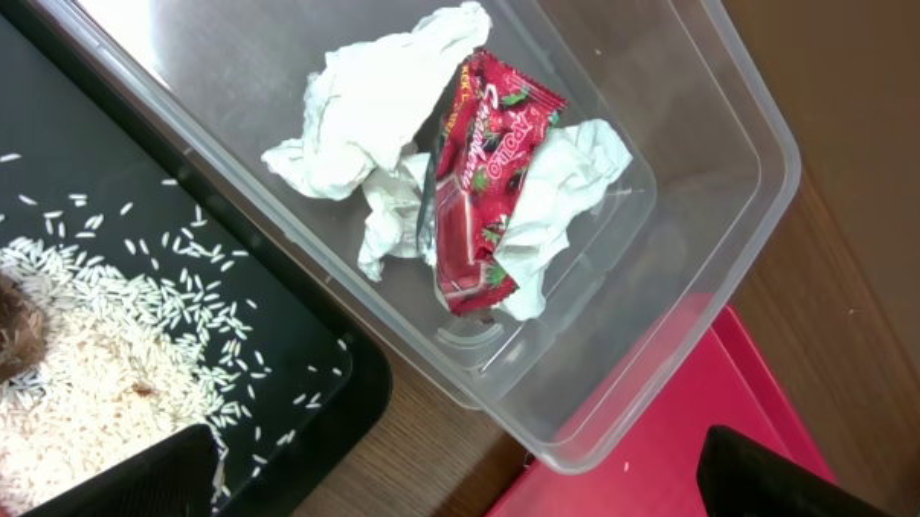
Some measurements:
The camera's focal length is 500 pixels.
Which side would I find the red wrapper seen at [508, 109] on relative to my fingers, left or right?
It's right for the red wrapper seen at [508, 109].
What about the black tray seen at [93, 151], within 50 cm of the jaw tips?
Yes.
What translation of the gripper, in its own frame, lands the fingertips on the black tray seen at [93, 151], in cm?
It's 15.5 cm left, 2.8 cm up and 13.8 cm forward.
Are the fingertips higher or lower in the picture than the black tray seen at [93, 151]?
The fingertips are lower in the picture.
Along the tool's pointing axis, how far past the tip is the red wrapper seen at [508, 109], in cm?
Around 18.2 cm to go.
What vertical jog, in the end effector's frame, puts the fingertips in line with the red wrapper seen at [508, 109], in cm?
It's 3.9 cm up in the gripper's frame.
